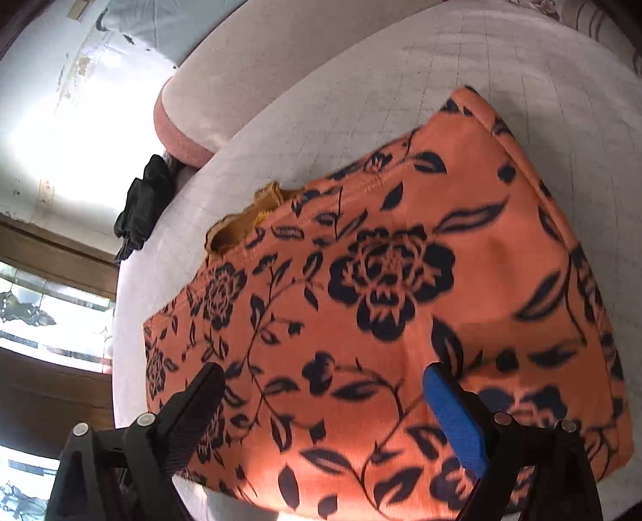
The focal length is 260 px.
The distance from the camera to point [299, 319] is 0.17 metres.
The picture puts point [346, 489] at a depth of 0.10 metres.
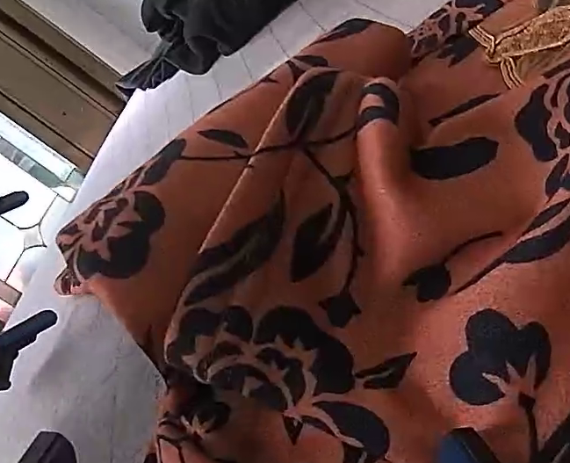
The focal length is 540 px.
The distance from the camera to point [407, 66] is 0.22 metres.
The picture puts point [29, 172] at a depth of 1.03 metres.
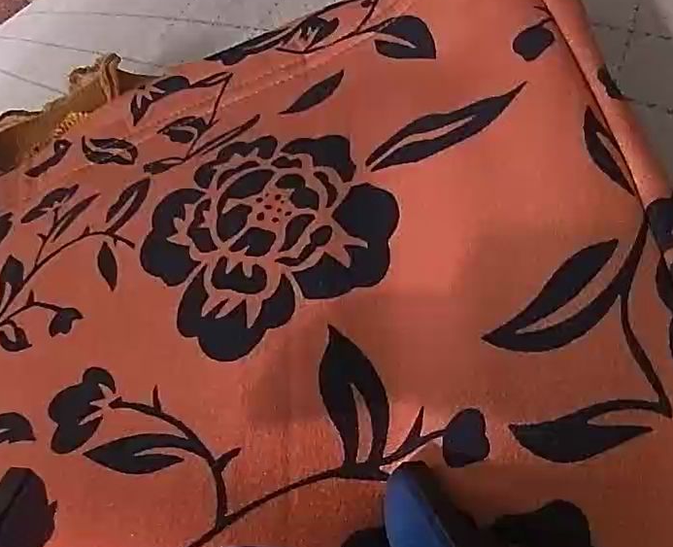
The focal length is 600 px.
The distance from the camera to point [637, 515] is 0.09 metres.
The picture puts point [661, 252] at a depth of 0.11 metres.
